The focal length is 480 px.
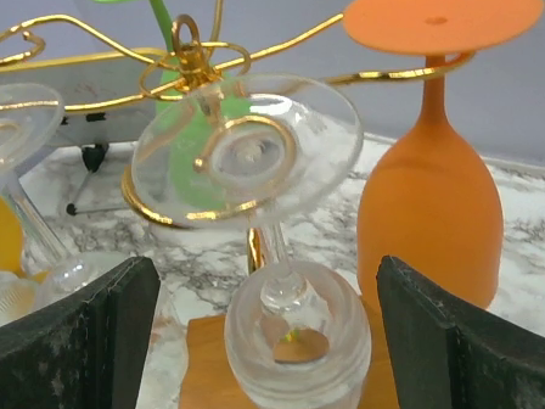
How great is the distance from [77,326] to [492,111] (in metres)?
0.599

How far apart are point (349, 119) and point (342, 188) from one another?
0.492m

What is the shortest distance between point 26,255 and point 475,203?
61.8 centimetres

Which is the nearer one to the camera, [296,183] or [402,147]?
[296,183]

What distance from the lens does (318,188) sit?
13.0cm

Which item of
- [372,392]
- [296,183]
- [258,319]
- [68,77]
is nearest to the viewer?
[296,183]

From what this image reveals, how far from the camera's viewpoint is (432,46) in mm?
170

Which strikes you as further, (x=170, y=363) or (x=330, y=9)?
(x=330, y=9)

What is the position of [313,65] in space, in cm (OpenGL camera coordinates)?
(5.9, 20.0, -68.4)

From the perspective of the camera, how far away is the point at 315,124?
14.6 centimetres

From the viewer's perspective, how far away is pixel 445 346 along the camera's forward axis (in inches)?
3.34

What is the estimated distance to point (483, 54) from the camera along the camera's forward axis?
541 mm

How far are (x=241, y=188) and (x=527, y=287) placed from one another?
43.2 cm

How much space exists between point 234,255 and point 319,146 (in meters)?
0.453

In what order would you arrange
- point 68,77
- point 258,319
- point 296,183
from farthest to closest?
point 68,77 > point 258,319 > point 296,183

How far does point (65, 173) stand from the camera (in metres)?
0.790

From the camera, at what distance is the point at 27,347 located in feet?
0.263

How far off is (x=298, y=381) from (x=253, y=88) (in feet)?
0.393

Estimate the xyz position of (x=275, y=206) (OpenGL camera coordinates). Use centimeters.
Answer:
(0.1, 0.0, -13.1)

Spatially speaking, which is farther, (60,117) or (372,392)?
(372,392)

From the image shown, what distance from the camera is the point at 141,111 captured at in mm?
638

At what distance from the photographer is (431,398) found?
3.71 inches

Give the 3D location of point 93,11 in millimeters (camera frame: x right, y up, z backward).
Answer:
(-325, 350, -868)
